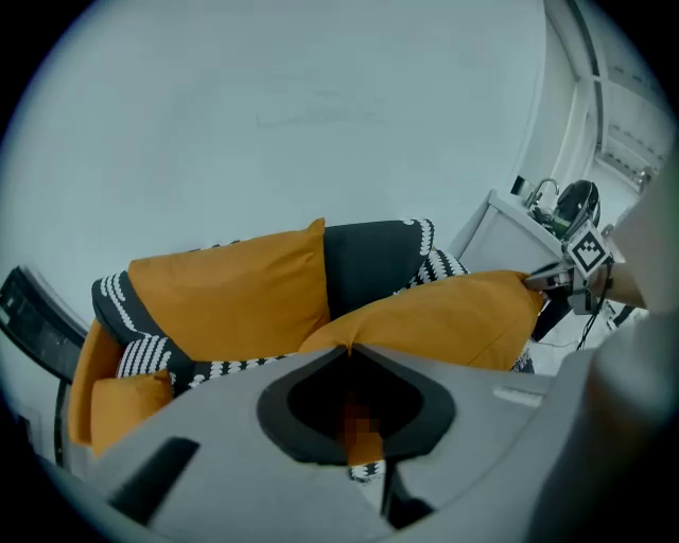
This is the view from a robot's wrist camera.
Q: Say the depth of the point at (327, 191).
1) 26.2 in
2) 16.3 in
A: 2
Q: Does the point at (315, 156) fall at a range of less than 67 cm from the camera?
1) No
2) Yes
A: 2
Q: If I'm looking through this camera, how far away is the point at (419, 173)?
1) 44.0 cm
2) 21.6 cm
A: 1
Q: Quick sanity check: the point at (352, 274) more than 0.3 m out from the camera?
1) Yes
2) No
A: 1
